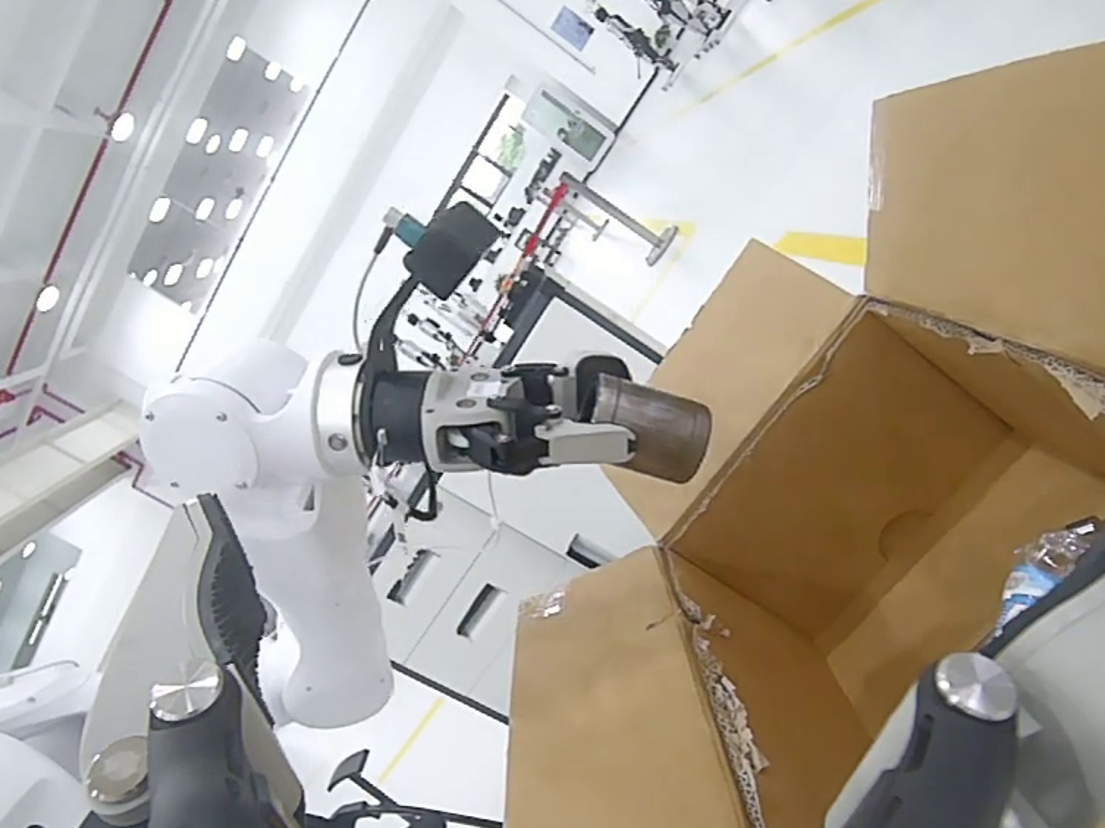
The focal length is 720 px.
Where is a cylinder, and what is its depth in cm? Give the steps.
Location: (666, 427)
Endpoints: (591, 412), (706, 448)
Size in the image = sqrt((706 - 591)^2 + (448 - 412)^2) = 121 px
Actual size ≈ 7.0 cm
Depth = focal length * actual size / size in the image = 720 * 7.0 / 121 = 41.7 cm
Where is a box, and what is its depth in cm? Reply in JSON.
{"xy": [1083, 319], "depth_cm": 27.7}
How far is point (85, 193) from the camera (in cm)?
491.4
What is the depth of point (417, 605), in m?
1.146
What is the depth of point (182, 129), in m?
5.147
